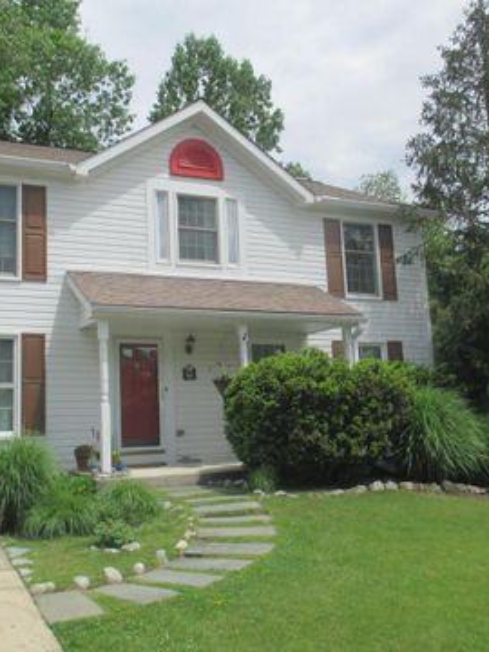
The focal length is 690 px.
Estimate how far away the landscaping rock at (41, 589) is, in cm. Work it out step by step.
Edges: (29, 590), (55, 584)
Physical size ~ 20.6 cm
Size in pixels = sqrt((55 - 29)**2 + (590 - 584)**2) = 27 px
Distance = focal length * physical size / size in pixels = 690 * 20.6 / 27 = 526.4 cm
